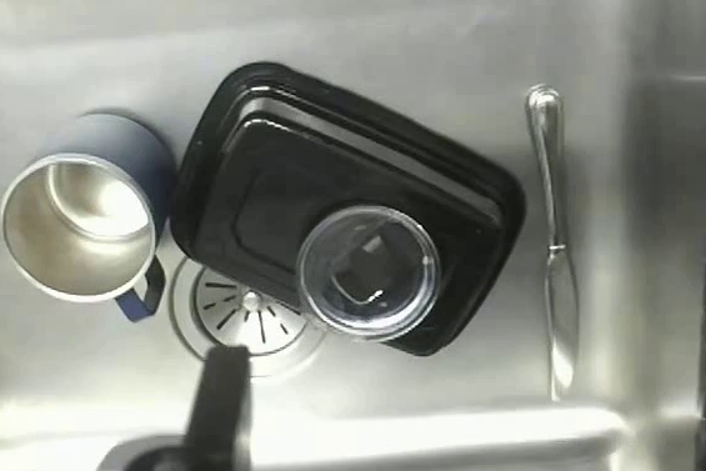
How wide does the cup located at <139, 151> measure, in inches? 3.8 in.
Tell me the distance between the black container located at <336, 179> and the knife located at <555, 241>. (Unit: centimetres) 16.5 cm.
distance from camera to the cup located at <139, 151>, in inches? 21.5 in.
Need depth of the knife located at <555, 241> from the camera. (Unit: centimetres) 61.9 cm.
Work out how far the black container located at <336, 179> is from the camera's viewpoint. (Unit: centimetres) 55.5 cm.
